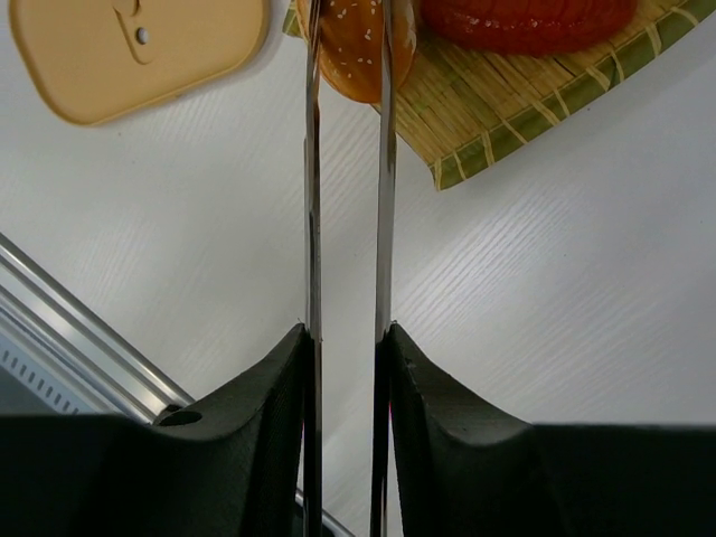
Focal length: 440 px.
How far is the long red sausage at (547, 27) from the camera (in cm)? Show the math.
Actual size ≈ 8.7 cm
Edges: (430, 27), (623, 27)
Apparent size = 623 − 430 = 193 px
Depth = focal length × actual size / apparent size = 440 × 8.7 / 193 = 19.8 cm
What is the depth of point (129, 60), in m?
0.287
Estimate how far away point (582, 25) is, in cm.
19.2
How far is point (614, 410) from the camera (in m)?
0.288
